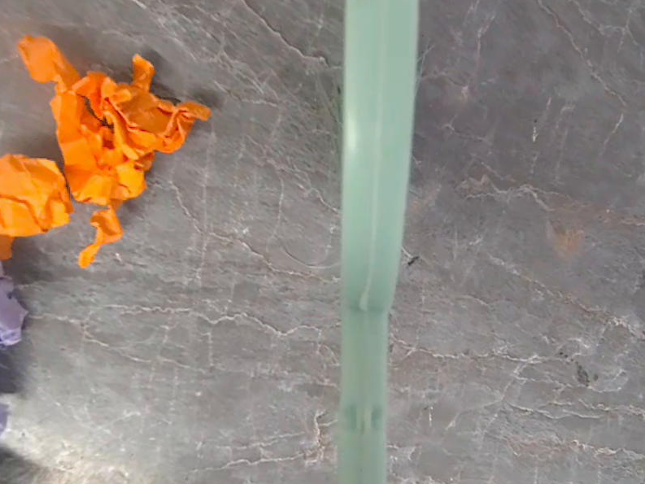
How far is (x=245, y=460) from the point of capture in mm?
223

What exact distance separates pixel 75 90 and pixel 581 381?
0.25 m

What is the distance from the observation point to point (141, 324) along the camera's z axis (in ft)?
0.68

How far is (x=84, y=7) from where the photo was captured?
0.19 meters

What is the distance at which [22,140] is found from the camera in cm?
19.3

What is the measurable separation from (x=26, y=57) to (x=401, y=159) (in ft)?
0.52

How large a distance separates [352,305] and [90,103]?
0.437 ft

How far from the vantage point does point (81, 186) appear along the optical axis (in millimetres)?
186

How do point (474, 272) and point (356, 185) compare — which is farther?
point (474, 272)

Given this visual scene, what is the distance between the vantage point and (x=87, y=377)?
0.20 meters

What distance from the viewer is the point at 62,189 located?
7.22 inches

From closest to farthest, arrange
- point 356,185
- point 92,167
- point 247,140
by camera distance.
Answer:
point 356,185 < point 92,167 < point 247,140

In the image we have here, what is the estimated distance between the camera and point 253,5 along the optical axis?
20.5 cm

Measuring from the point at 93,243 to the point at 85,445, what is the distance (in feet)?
0.24

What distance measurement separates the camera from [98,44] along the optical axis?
0.640ft

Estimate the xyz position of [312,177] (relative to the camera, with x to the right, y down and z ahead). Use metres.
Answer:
(-0.003, -0.023, 0.217)

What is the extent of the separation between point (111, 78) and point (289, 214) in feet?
0.25

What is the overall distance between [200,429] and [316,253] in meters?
0.08

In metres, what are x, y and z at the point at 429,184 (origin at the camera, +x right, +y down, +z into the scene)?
(0.046, -0.022, 0.229)

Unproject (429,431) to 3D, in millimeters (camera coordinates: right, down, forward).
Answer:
(50, 81, 242)

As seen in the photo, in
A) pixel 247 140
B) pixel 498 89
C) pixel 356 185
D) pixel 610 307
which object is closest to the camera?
pixel 356 185

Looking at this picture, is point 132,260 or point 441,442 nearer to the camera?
point 132,260

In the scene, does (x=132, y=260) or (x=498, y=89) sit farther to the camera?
(x=498, y=89)
